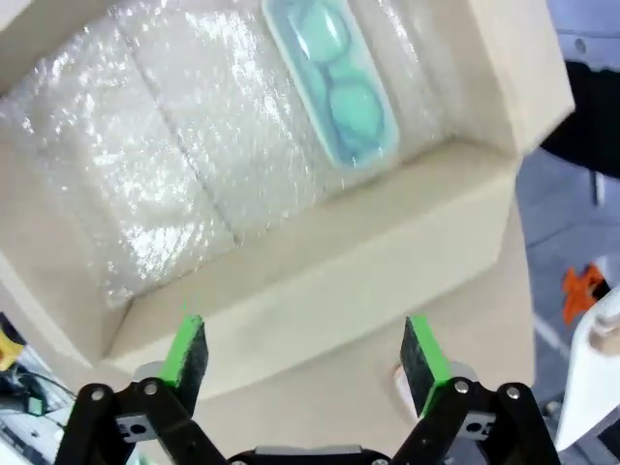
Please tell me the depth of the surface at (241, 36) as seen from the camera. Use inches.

It's roughly 9.5 in from the lens.

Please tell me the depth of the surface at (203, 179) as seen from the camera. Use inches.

It's roughly 11.0 in from the lens.

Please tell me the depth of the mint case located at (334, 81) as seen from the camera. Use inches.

It's roughly 9.4 in from the lens.

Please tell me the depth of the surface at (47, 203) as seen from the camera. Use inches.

It's roughly 9.6 in from the lens.

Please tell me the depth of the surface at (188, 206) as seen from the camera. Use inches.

It's roughly 11.2 in from the lens.

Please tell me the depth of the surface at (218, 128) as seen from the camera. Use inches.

It's roughly 10.5 in from the lens.

